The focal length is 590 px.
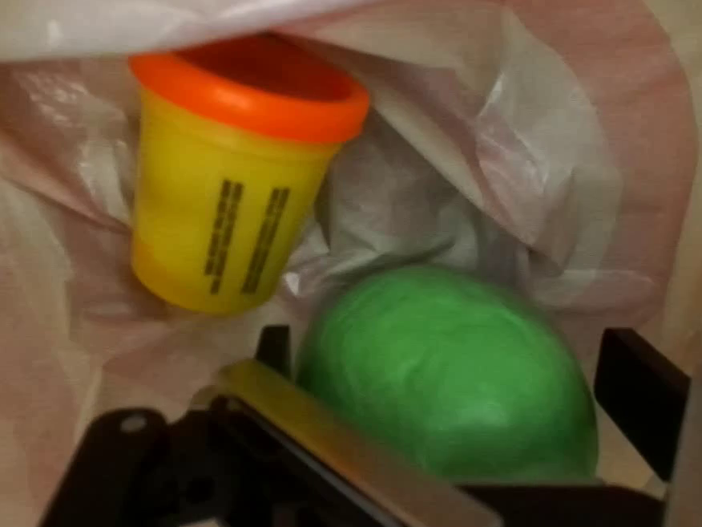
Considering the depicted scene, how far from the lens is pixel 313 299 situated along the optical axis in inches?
6.74

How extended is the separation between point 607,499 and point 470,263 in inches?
3.48

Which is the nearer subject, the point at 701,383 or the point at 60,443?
the point at 701,383

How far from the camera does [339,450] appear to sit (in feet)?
0.297

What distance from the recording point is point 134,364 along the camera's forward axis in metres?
0.172

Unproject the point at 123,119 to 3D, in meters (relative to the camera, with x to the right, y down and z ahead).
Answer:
(-0.055, -0.035, 0.142)

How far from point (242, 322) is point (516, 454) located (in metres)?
0.085

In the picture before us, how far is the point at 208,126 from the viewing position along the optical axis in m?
0.107

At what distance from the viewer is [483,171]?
153 millimetres

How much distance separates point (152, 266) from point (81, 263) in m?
0.035

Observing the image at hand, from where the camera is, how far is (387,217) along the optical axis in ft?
0.526

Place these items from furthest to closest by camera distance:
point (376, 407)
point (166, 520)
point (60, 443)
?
point (60, 443) > point (376, 407) > point (166, 520)

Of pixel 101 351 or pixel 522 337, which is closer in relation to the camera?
pixel 522 337

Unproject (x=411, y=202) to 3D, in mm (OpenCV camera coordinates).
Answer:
(16, -17, 162)

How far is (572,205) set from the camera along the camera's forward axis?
16.3cm

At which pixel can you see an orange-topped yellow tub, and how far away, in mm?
[220, 207], 118 mm

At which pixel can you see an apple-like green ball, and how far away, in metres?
(450, 383), 0.127 metres

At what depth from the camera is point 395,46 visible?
0.415ft
